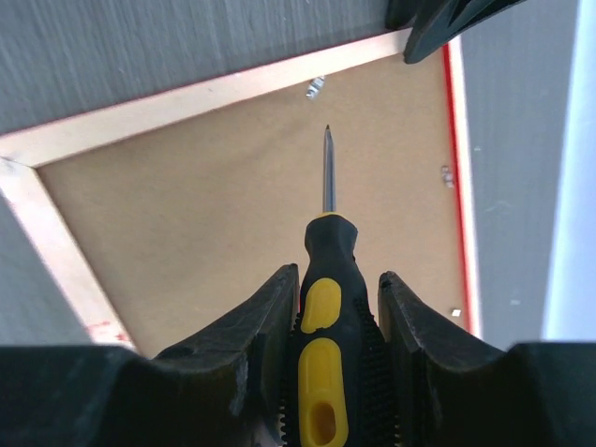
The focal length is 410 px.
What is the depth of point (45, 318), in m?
0.214
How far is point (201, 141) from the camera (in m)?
0.239
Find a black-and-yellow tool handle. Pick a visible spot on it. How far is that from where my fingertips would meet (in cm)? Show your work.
Where the fingertips would meet: at (338, 276), depth ≈ 14.9 cm
Black-and-yellow tool handle: at (330, 339), depth ≈ 10.7 cm
Ahead = object depth - fingertip depth = 10.7 - 14.9 = -4.2 cm
Right of the fingertips ≈ -0.1 cm
Down from the fingertips ≈ 1.2 cm
Total distance = √(ahead² + right² + down²) = √((-4.2)² + (-0.1)² + 1.2²) = 4.4 cm
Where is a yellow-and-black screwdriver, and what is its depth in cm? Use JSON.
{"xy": [338, 413], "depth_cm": 9.3}
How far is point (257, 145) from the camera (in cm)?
26.1
